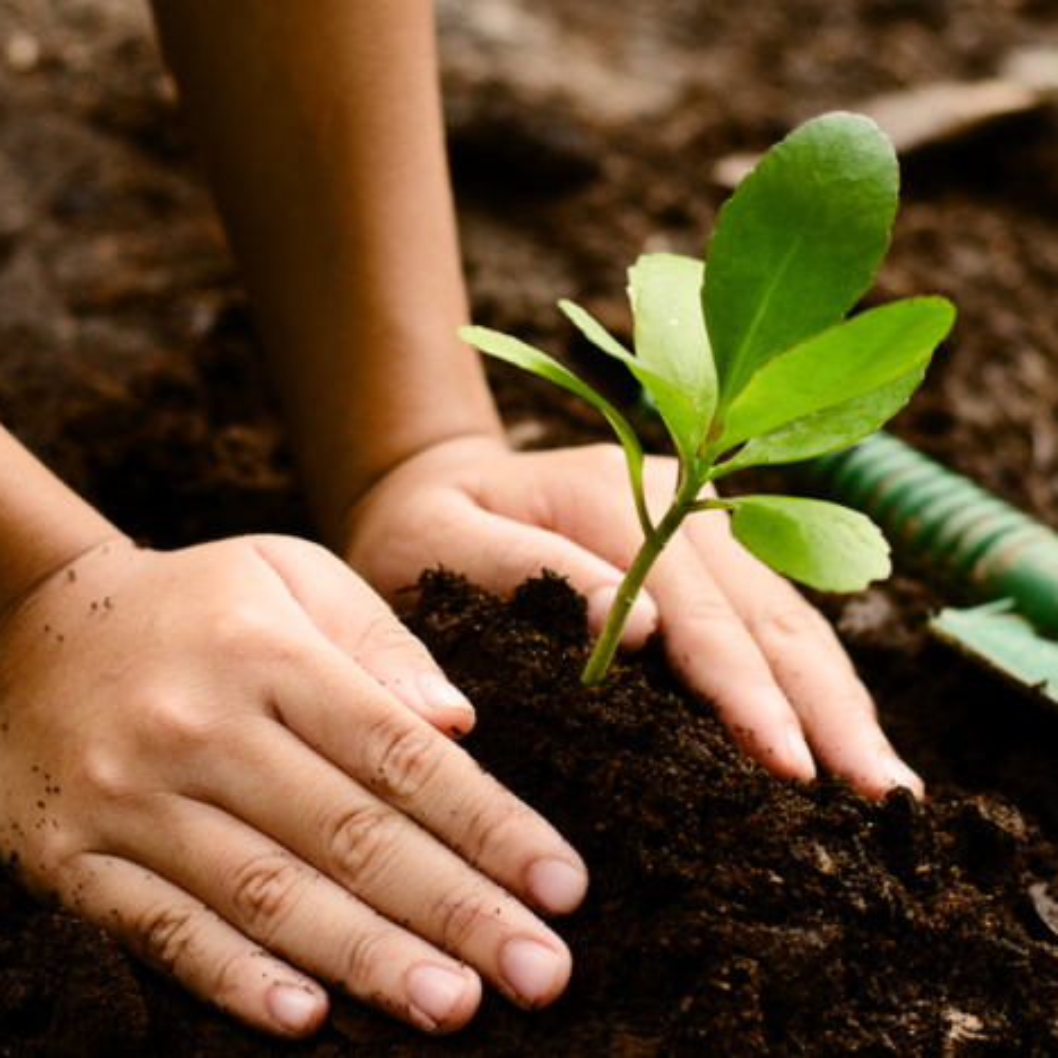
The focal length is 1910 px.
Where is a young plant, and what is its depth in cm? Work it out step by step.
Pixel: (765, 358)
Endpoints: (593, 683), (851, 114)
Apparent size = sqrt((851 - 593)^2 + (683 - 114)^2) = 625 px
True size: about 12.6 cm
Depth = focal length * true size / apparent size = 1910 * 12.6 / 625 = 38.5 cm
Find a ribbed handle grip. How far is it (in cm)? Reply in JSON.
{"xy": [973, 541], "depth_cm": 56.2}
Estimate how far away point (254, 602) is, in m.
0.462
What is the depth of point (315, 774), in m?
0.447
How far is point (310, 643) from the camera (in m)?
0.455
